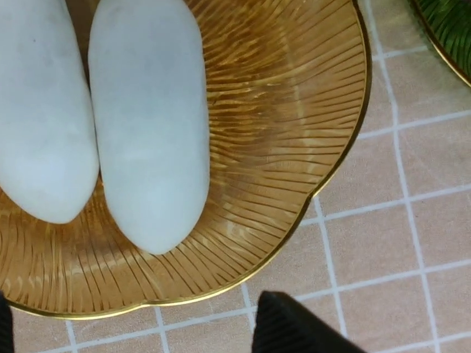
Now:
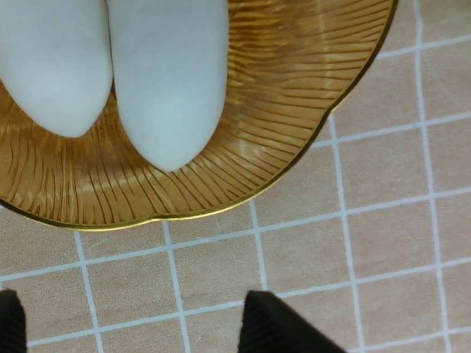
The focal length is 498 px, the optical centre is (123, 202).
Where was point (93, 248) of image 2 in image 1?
[83, 331]
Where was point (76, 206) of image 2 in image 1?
[65, 291]
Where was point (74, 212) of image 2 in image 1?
[63, 298]
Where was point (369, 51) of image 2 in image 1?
[345, 137]
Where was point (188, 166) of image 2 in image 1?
[178, 247]
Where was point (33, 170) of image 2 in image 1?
[23, 256]
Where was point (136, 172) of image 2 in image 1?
[125, 254]
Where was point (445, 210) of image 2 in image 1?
[437, 285]
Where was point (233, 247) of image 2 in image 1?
[226, 328]
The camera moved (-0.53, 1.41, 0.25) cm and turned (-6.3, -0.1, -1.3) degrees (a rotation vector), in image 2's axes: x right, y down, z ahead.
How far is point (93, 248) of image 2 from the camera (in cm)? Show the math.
Same point in image 1: (83, 331)
Lens distortion: small
Without the rotation = (83, 331) rotated by (6.3, 0.1, 1.3) degrees = (82, 273)
Disparity in y = 273 - 248 = 25 px
Pixels from centre = 273 - 202 = 71 px
Depth = (focal length * move down - pixels from centre * move ahead) / disparity = (498 * 1.41 - 71 * 0.25) / 25 = (702.18 - 17.75) / 25 = 684.43 / 25 = 27.4 cm
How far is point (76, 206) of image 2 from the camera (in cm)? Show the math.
Same point in image 1: (65, 291)
Lens distortion: small
Without the rotation = (65, 291) rotated by (6.3, 0.1, 1.3) degrees = (65, 234)
Disparity in y = 234 - 206 = 28 px
Pixels from centre = 234 - 202 = 32 px
Depth = (focal length * move down - pixels from centre * move ahead) / disparity = (498 * 1.41 - 32 * 0.25) / 28 = (702.18 - 8) / 28 = 694.18 / 28 = 24.8 cm
